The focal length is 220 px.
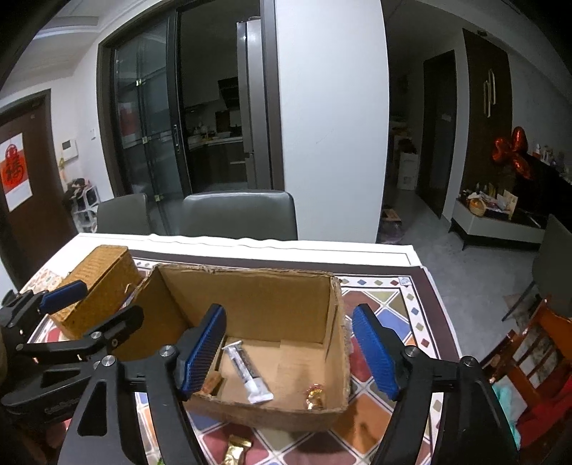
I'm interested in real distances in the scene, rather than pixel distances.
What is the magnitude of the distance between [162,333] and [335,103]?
1.202 metres

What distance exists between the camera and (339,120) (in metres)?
1.018

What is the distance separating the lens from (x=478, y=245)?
5.612ft

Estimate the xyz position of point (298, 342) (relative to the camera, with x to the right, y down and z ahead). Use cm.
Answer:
(1.4, 14.4, 30.9)

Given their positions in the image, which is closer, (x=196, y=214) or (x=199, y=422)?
(x=199, y=422)

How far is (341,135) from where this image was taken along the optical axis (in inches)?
41.80

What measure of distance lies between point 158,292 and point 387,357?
280 millimetres

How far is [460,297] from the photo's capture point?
4.005 feet

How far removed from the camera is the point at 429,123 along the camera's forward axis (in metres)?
2.246

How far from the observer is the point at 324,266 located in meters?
0.486

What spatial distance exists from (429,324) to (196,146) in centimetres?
355.7

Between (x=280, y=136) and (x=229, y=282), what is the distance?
108.1cm

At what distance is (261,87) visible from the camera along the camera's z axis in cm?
105.8

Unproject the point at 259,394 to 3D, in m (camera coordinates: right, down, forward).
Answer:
(-0.039, 0.191, 0.237)

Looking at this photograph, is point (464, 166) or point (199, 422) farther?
point (464, 166)

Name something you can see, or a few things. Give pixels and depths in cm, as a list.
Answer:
- foil-wrapped candy (314, 395): 23.8 cm
- box (250, 296): 26.2 cm
- table (418, 287): 40.5 cm

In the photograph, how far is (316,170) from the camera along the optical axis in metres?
1.197

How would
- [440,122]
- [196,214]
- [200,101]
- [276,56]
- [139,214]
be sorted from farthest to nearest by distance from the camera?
[200,101] > [440,122] > [276,56] > [139,214] > [196,214]
